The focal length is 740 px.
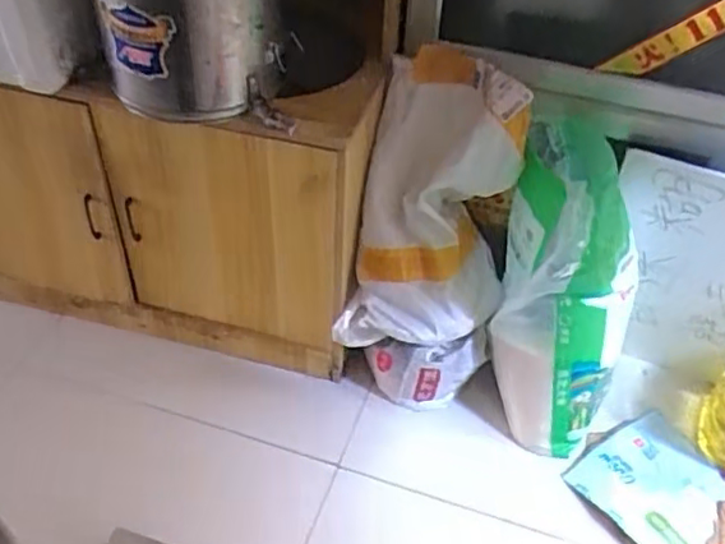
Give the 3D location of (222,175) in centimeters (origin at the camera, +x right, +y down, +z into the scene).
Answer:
(-24.8, -17.1, 130.7)

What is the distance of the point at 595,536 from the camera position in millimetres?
1464

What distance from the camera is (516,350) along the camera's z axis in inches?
59.96

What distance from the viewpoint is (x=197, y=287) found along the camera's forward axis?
1.574 meters

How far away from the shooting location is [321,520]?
4.975ft

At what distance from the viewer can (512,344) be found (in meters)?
1.529

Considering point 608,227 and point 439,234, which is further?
point 439,234

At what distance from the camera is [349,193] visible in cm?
130.9

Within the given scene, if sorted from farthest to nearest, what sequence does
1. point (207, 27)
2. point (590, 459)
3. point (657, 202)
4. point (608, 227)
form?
point (590, 459), point (657, 202), point (608, 227), point (207, 27)

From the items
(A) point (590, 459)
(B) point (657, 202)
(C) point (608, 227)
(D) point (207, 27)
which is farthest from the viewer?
(A) point (590, 459)

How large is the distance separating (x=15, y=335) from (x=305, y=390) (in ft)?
2.219

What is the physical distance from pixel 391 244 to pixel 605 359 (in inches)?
19.61

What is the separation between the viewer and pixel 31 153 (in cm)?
136.9

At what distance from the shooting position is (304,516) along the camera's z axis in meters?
1.526

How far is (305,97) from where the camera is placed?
1224 millimetres

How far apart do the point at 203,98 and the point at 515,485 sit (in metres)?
0.997

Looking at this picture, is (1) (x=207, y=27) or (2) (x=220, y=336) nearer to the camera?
(1) (x=207, y=27)

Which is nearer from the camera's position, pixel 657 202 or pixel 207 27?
pixel 207 27

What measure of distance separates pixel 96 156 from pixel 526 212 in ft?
2.720

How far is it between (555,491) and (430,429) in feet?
0.950

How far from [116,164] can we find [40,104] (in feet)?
0.548

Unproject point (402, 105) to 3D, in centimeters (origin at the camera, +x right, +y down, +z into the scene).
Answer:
(7.4, -30.5, 134.8)

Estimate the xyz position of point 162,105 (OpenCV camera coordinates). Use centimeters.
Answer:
(-31.9, -26.6, 117.4)
